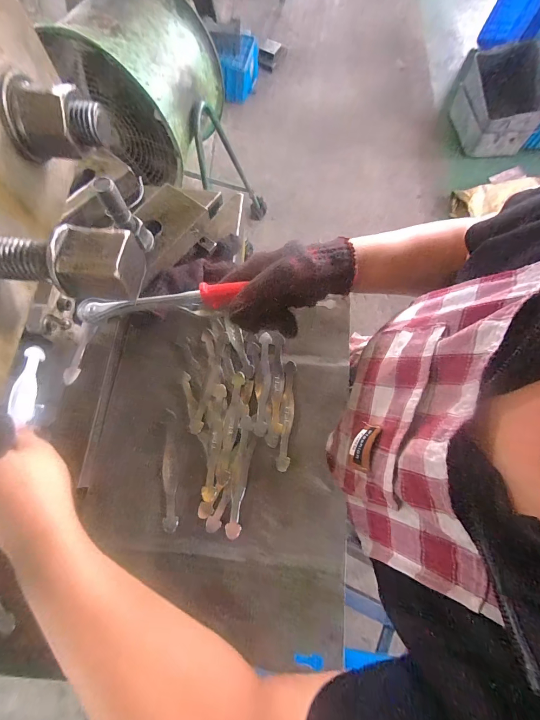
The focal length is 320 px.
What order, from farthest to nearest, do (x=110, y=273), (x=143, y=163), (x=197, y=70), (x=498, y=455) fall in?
(x=143, y=163), (x=197, y=70), (x=498, y=455), (x=110, y=273)

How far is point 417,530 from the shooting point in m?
0.232

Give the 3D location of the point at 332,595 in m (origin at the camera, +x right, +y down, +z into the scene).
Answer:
(0.071, 0.266, 0.364)

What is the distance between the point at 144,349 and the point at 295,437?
248 millimetres

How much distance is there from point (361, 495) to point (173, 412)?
26.8 cm

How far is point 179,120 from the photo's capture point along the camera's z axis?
33.20 inches

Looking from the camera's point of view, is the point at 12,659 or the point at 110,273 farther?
the point at 12,659

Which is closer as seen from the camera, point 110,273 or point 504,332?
point 110,273

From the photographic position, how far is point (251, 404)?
1.452 ft

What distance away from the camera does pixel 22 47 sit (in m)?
0.192

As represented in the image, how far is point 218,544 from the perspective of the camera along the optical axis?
0.398 m

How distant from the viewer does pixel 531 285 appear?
8.65 inches

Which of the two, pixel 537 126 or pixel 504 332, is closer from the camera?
pixel 504 332

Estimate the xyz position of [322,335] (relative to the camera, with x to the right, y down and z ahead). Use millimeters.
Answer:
(78, -36, 477)

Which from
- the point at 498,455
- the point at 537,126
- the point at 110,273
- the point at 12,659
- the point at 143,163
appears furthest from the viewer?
the point at 537,126

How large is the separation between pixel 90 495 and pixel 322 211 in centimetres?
190.8

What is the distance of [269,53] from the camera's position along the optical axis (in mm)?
1764

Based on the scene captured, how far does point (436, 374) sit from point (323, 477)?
0.214m

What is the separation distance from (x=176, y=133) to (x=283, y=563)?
0.992 meters

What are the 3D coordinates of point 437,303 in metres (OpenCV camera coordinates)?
(0.151, -0.051, 0.290)

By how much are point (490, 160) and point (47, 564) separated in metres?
2.383

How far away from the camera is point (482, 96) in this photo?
5.237ft

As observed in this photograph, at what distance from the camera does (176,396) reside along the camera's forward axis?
0.447 metres
